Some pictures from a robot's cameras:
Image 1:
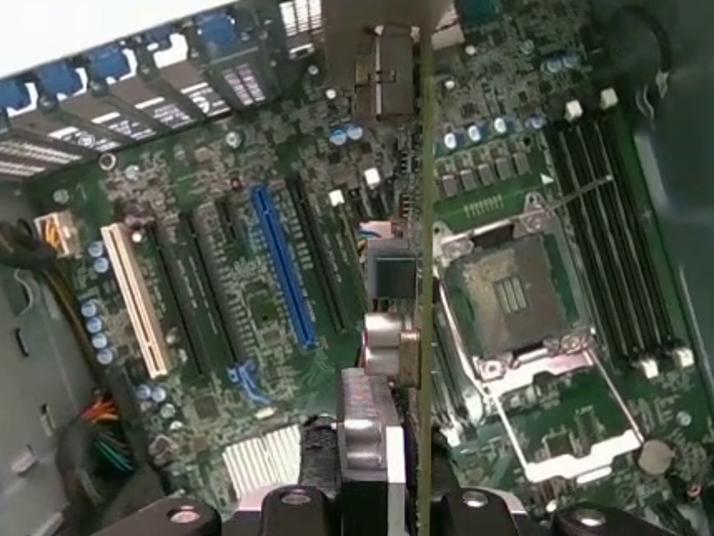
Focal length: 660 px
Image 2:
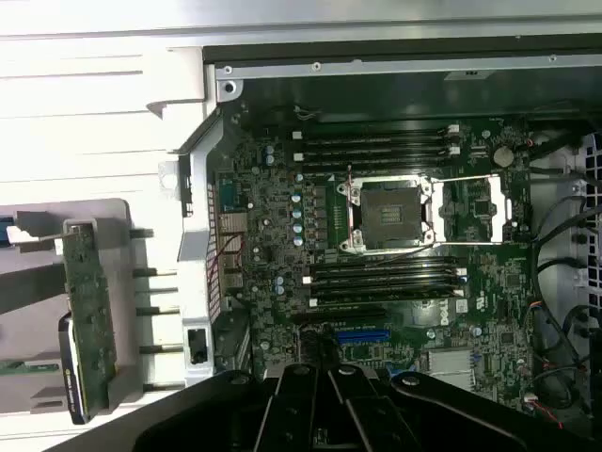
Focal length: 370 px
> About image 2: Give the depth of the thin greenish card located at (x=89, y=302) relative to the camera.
approx. 0.316 m
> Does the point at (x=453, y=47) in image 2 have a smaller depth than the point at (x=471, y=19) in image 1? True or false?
true
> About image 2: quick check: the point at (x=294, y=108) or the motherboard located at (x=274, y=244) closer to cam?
the point at (x=294, y=108)
